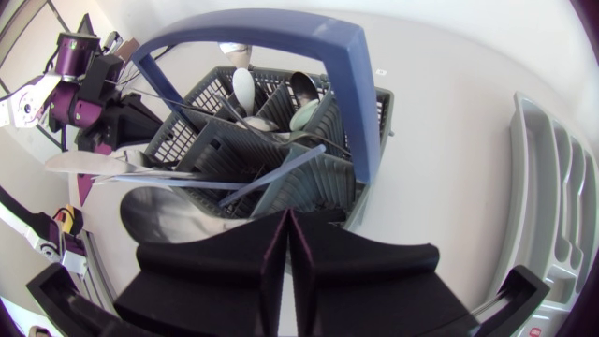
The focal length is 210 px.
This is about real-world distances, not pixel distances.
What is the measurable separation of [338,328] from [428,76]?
0.400 metres

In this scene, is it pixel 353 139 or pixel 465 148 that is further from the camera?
pixel 465 148

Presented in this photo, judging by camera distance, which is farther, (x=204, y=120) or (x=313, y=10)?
(x=313, y=10)

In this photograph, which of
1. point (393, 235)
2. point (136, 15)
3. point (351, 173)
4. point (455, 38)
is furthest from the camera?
point (136, 15)

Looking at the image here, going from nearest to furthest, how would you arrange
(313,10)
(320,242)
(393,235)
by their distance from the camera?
(320,242) < (393,235) < (313,10)

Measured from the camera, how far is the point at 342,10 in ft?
1.663

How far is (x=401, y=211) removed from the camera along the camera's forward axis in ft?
0.697

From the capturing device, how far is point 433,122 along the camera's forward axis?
255mm

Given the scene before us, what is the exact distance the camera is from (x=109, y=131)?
0.574ft

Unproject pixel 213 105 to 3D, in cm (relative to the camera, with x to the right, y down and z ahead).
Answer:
(-10.1, -6.9, 26.0)

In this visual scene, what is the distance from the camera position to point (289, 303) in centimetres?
19.2

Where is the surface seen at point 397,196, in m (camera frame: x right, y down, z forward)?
(0.124, 0.045, 0.223)

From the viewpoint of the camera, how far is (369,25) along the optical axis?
428 mm

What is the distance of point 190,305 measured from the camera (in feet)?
0.109

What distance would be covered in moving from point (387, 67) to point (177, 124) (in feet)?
1.160

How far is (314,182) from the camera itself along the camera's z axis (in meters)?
0.184

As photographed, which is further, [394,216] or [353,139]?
[394,216]

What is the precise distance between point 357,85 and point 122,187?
515mm

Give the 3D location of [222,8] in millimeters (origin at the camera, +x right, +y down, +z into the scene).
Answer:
(-300, -652, 730)

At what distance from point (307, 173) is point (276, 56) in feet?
1.186

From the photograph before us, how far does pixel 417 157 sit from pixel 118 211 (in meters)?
0.556

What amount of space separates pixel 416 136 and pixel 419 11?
40.3cm

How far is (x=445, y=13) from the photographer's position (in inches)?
13.01
